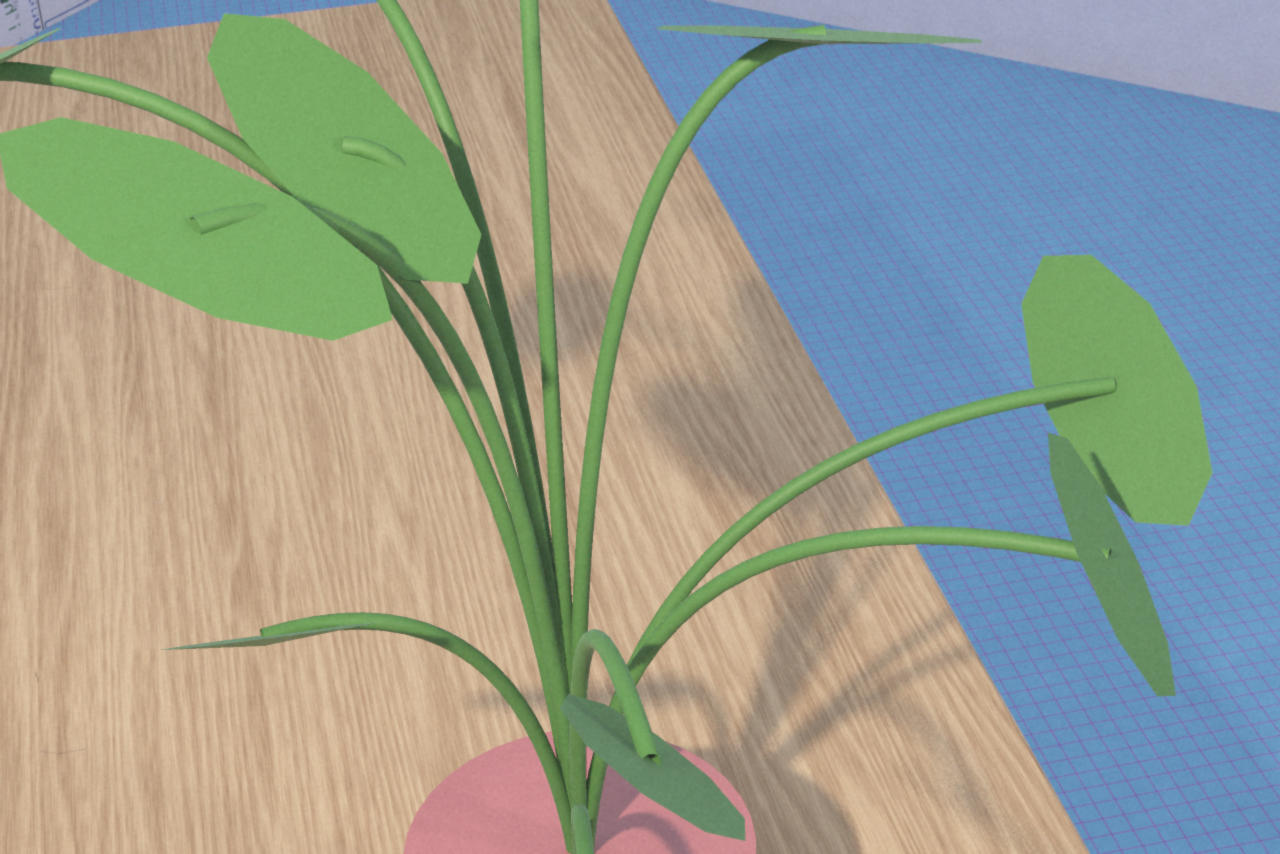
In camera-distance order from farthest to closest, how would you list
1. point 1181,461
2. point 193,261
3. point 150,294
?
1. point 150,294
2. point 1181,461
3. point 193,261

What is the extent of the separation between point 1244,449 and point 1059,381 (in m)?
1.72

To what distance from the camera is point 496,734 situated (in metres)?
0.72

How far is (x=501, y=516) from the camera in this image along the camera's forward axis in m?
0.50

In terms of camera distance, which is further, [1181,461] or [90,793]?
[90,793]

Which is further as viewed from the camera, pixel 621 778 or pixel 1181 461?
pixel 621 778

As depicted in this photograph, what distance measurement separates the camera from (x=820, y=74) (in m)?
2.93

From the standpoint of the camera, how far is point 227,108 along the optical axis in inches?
44.65

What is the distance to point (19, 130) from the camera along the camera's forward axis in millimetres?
407

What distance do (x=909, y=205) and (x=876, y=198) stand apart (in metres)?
0.04

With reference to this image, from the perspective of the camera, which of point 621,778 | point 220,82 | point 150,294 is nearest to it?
point 220,82

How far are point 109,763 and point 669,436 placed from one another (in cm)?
26.1

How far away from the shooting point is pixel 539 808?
576 millimetres

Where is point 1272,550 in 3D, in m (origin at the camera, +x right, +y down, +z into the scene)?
(0.585, 0.114, 2.027)

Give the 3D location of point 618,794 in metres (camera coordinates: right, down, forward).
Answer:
(-0.006, 0.097, 0.579)

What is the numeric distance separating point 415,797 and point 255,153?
11.80 inches

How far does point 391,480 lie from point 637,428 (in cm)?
10.0

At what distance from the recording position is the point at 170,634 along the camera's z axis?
2.535 ft

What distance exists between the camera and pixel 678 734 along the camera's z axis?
28.35 inches

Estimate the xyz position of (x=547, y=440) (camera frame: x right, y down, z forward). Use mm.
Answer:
(-21, 3, 498)

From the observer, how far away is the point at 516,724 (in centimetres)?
72.7

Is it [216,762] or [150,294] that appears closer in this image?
[216,762]

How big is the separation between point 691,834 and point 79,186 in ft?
0.82
